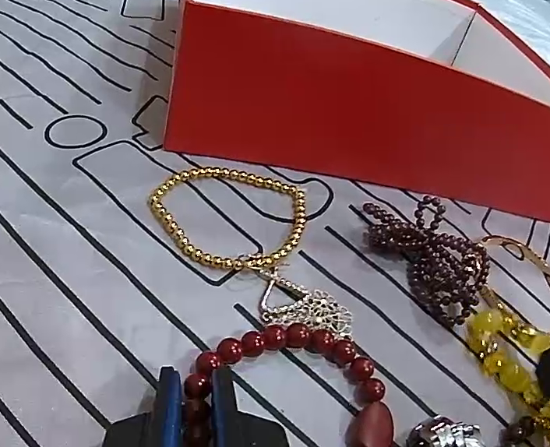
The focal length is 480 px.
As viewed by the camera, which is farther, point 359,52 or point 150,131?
point 150,131

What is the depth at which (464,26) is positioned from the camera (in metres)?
0.34

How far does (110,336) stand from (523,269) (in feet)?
0.62

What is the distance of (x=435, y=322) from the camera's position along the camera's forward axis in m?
0.17

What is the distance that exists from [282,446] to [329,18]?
1.033 feet

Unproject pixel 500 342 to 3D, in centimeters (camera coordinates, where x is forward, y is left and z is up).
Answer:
(17.1, -9.1, -4.4)

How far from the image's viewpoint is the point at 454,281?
0.17 m

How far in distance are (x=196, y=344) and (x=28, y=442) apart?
0.183ft

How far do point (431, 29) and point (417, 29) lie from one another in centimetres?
1.2

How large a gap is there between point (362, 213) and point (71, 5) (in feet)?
0.76

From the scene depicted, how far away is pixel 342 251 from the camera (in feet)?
0.59

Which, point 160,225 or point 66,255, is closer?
point 66,255

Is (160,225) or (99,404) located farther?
(160,225)

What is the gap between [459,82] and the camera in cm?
17.8

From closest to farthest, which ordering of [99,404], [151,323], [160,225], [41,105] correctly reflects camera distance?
1. [99,404]
2. [151,323]
3. [160,225]
4. [41,105]

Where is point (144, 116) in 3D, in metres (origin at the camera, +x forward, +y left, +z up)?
(0.205, 0.057, 0.048)

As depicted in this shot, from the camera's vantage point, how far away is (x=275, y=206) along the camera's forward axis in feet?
0.61

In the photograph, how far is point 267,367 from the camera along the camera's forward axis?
13.7 centimetres

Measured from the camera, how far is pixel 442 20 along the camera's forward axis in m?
0.34

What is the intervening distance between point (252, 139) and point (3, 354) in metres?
0.12

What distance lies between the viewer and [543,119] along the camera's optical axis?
19.3 cm

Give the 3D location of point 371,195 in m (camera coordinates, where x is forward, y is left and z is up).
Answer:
(0.210, -0.043, 0.013)

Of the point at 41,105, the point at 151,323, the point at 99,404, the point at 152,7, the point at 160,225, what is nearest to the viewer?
the point at 99,404
